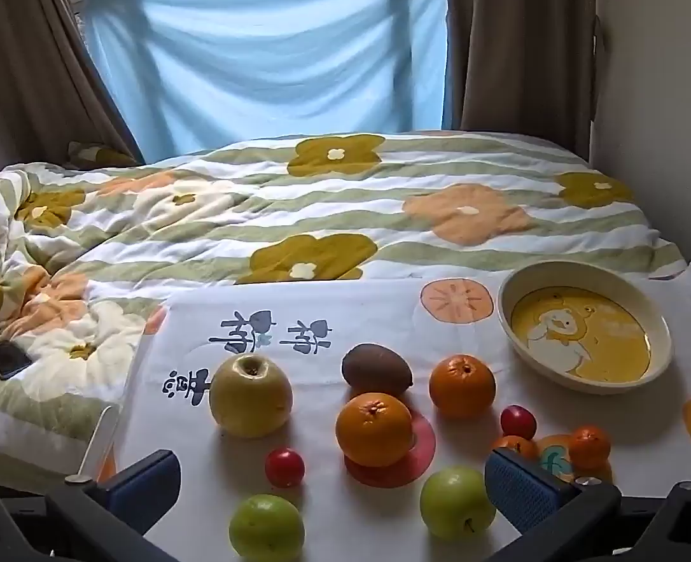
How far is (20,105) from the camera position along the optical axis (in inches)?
56.42

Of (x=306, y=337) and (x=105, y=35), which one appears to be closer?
(x=306, y=337)

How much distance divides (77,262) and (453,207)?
3.020 ft

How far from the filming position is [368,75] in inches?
65.24

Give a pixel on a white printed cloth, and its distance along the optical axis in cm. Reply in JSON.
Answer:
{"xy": [314, 325], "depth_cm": 51.5}

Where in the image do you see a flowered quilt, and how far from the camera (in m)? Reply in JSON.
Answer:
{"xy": [314, 210], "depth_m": 1.119}

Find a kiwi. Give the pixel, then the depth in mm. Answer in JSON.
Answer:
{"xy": [376, 368], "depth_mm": 419}

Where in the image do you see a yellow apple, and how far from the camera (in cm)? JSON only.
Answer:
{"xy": [251, 395], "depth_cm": 37.4}

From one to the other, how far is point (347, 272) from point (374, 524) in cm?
62.4

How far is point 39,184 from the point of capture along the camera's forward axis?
131.0 centimetres

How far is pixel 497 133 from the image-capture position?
1.556 m

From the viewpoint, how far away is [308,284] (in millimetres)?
577

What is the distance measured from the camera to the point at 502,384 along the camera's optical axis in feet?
1.411

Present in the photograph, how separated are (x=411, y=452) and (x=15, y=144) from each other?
1.847 meters

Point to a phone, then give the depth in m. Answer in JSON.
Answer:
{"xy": [6, 358], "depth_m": 0.779}

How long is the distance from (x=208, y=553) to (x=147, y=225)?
3.214ft

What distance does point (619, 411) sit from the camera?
39.0 centimetres

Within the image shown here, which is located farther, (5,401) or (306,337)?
(5,401)

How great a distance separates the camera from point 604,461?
0.334 m

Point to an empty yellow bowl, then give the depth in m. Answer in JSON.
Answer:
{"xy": [651, 312], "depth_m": 0.457}

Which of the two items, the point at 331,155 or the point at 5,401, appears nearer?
the point at 5,401

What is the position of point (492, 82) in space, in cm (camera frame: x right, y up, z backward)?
(50.6, 70.1, -149.7)

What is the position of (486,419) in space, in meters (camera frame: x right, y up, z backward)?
(0.127, -0.121, -0.398)
